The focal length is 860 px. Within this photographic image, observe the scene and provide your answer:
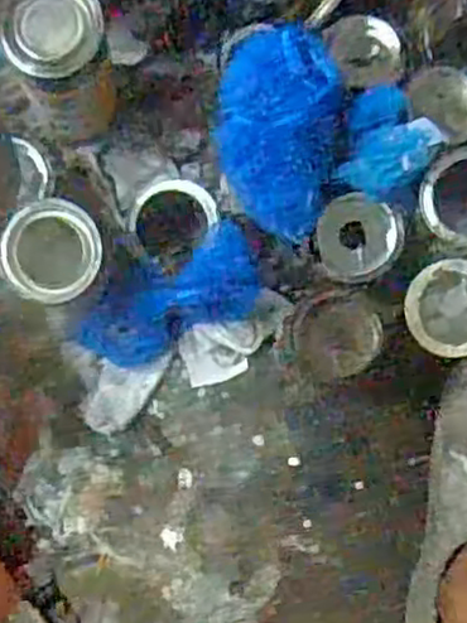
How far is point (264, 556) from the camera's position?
2.324ft

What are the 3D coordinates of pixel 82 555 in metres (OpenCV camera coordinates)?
(-0.128, 0.208, 0.707)

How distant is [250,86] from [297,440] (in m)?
0.28

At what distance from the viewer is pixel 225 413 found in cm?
72.4

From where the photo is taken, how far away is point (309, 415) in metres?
0.72

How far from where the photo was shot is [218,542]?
27.90 inches

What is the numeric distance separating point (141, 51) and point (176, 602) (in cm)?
45.6

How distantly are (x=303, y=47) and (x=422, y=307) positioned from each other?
0.696 ft

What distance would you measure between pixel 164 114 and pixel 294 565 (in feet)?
1.29

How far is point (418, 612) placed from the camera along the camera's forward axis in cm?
66.1

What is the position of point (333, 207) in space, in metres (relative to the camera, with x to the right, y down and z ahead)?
(0.076, -0.077, 0.670)

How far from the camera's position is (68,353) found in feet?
2.36

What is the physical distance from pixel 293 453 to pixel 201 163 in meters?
0.26

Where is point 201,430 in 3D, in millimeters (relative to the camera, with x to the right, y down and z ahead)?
(-27, 103, 725)

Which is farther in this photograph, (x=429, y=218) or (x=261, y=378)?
(x=261, y=378)

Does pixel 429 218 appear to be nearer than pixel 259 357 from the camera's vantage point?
Yes

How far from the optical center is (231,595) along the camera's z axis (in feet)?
2.29

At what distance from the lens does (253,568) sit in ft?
2.31

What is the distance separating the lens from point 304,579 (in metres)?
0.71

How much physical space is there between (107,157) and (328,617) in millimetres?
429

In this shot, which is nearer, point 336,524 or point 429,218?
point 429,218
